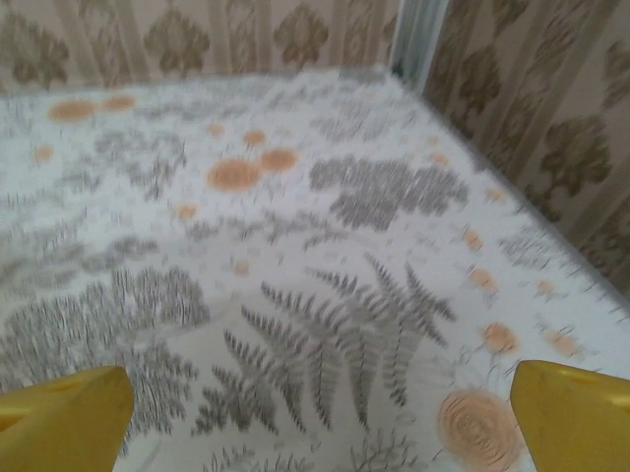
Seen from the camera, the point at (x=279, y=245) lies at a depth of 0.26 m.
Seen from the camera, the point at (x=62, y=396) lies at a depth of 0.07 m.
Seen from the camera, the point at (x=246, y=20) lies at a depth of 0.42 m.
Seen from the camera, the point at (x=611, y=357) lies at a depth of 0.22 m.
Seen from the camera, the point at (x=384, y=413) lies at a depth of 0.19 m.
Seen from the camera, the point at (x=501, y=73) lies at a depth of 0.38 m.
